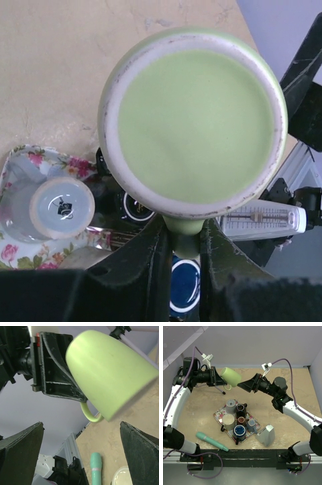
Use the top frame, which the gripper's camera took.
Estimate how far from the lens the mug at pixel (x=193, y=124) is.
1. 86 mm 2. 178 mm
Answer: 1
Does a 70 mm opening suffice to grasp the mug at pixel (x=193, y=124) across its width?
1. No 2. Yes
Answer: 2
